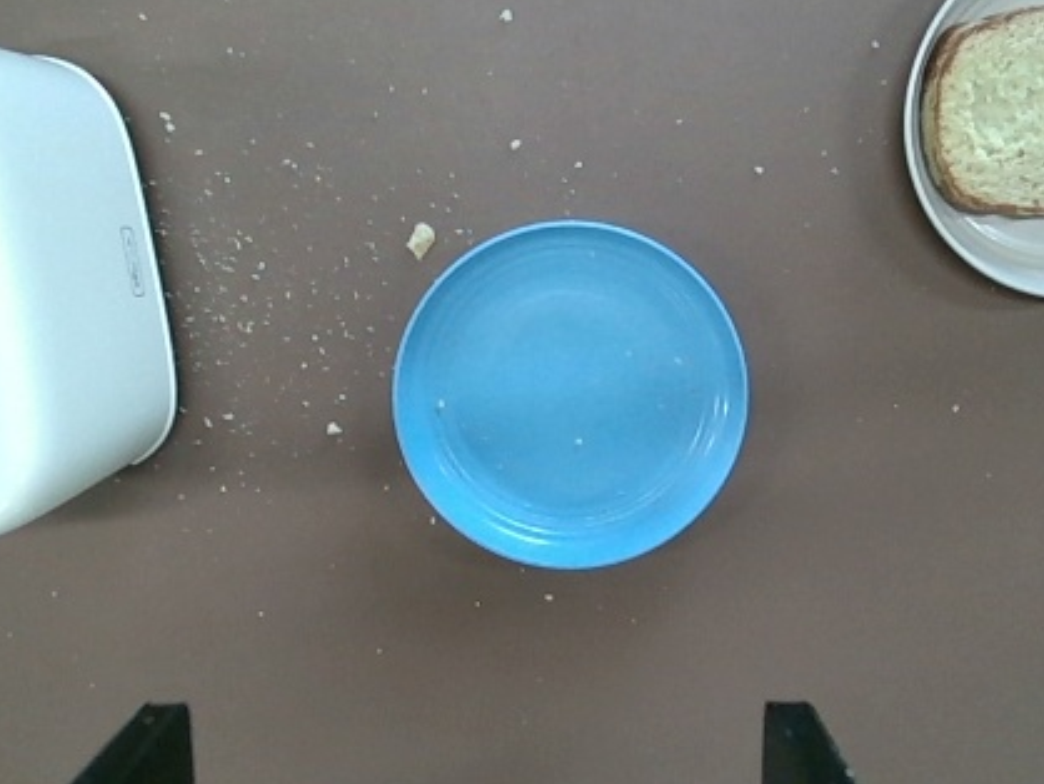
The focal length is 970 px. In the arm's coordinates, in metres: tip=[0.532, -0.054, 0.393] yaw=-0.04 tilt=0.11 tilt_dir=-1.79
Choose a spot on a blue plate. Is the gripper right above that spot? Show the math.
Blue plate: pixel (570, 360)
Spot straight below the gripper: (538, 334)
Offset right in the picture ≈ 0.019 m
Offset up in the picture ≈ -0.016 m
Picture right, in the arm's axes = (cos(yaw), sin(yaw)) = (cos(-0.04), sin(-0.04)) = (0.999, -0.040)
Picture up, in the arm's axes = (-sin(yaw), cos(yaw)) = (0.040, 0.999)
Move = offset right × picture right + offset up × picture up = 0.019 × (0.999, -0.040) + (-0.016) × (0.040, 0.999) = (0.018, -0.017) m
New position = tip + move = (0.532, -0.054) + (0.018, -0.017) = (0.550, -0.071) m
Distance to move = √(0.018² + (-0.017)²) = 0.025 m
Lined up (within 0.02 m)? 0.025 ≥ 0.02, so no
